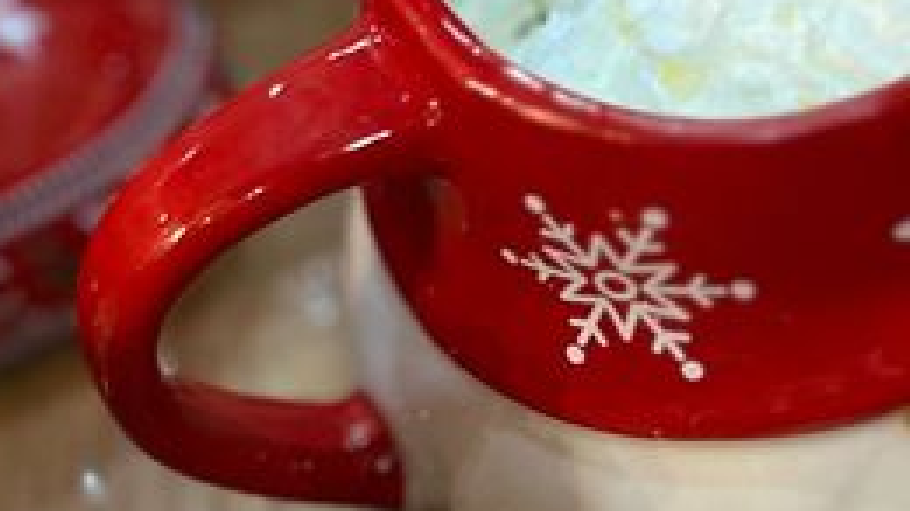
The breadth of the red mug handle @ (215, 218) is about 4.4 cm.
